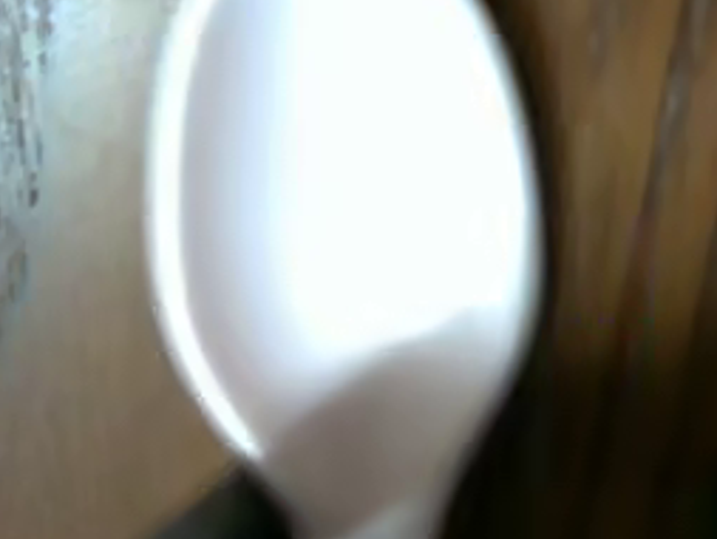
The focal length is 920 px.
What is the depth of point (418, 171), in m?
0.080
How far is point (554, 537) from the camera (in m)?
0.096
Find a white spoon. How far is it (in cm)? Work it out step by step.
Location: (344, 219)
Endpoints: (157, 295), (537, 295)
Span in pixels = 537 - 157 = 380 px
True span ≈ 3.4 cm
Distance from the camera = focal length * true span / span in pixels = 920 * 3.4 / 380 = 8.2 cm
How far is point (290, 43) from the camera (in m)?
0.079
